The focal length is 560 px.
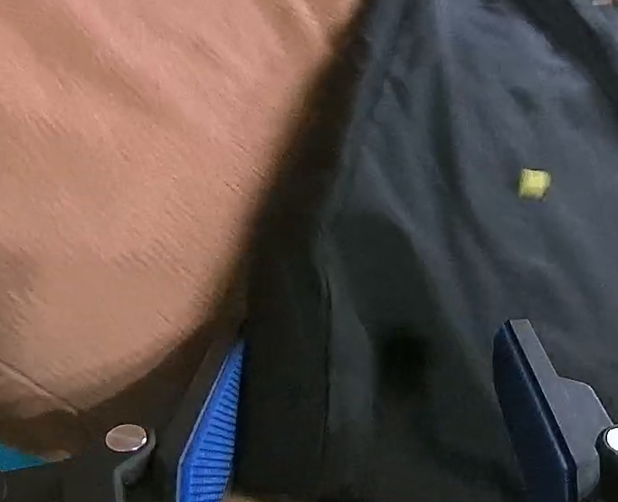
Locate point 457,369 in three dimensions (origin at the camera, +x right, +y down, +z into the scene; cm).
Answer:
(4.0, 3.3, 14.6)

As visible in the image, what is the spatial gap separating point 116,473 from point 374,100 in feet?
0.432

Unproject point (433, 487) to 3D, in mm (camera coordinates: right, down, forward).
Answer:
(32, 65, 139)

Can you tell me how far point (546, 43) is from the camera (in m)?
0.337

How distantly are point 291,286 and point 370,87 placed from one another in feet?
0.250

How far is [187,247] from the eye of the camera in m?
0.127

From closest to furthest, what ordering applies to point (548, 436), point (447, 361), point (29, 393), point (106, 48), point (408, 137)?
point (548, 436) → point (29, 393) → point (106, 48) → point (447, 361) → point (408, 137)

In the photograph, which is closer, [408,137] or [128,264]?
[128,264]

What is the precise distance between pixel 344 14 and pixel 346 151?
0.273ft

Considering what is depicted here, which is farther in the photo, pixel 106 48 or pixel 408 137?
pixel 408 137

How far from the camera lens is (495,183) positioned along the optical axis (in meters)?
0.199

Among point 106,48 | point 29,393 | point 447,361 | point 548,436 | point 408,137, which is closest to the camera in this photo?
point 548,436

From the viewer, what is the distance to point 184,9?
0.479 ft

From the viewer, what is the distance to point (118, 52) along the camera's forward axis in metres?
0.128

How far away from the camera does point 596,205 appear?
28.0cm

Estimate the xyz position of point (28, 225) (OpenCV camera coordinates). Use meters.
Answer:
(-0.058, -0.004, 0.104)

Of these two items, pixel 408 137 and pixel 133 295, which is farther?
pixel 408 137

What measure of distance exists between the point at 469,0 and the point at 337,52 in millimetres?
125

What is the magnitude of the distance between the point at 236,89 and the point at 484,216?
0.093 metres

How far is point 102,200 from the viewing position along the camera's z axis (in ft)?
0.380

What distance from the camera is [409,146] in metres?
0.169

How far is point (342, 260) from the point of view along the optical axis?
13.7 cm

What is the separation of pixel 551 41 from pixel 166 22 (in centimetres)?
31.5
